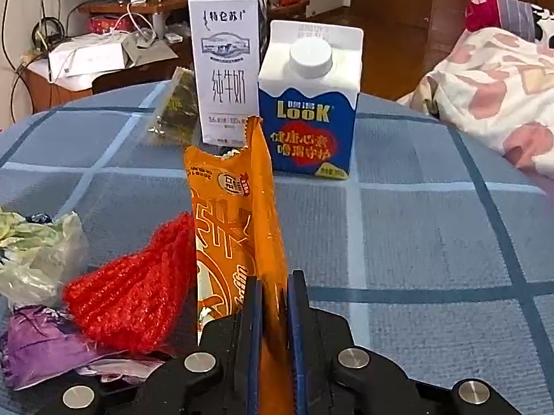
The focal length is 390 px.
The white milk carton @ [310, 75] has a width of 2.7 inches.
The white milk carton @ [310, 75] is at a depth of 10.3 inches.
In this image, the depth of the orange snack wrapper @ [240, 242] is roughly 5.5 inches.
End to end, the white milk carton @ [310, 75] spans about 4.5 inches.
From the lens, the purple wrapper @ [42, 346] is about 5.7 inches away.
